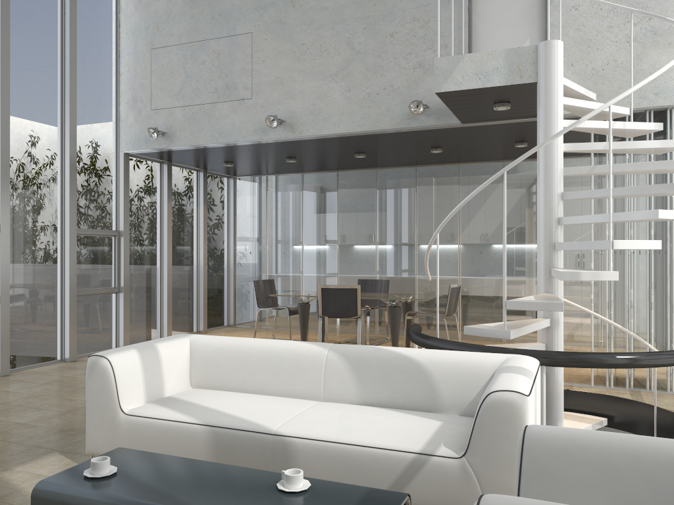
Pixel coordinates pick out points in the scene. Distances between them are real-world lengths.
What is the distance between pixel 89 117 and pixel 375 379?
577 centimetres

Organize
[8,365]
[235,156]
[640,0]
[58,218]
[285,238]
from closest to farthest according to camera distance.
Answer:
[640,0] → [8,365] → [58,218] → [235,156] → [285,238]

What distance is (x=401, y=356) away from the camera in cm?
359

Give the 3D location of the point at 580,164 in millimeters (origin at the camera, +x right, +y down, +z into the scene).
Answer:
(3452, -1247, 8285)

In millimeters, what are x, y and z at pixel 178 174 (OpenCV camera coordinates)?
(-2491, -1227, 9183)

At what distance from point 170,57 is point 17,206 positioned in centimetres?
269

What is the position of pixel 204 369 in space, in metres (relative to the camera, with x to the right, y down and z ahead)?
(-0.92, 0.81, 4.06)

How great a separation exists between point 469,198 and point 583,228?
192 inches

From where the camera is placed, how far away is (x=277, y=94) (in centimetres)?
702

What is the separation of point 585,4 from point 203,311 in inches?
273

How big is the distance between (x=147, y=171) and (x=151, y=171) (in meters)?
0.08

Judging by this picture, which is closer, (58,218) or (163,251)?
(58,218)

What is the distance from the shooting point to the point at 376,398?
3.57 meters

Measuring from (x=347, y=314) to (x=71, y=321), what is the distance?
3371 millimetres

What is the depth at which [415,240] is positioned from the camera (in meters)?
9.17

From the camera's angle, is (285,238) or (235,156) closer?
(235,156)

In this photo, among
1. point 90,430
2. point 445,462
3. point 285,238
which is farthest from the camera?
point 285,238

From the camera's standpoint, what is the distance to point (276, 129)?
7024mm

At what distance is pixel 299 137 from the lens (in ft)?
22.7

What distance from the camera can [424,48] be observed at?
6.33 metres

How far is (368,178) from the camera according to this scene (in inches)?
374

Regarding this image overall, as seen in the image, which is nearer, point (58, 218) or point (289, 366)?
point (289, 366)

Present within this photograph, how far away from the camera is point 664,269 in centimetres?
561
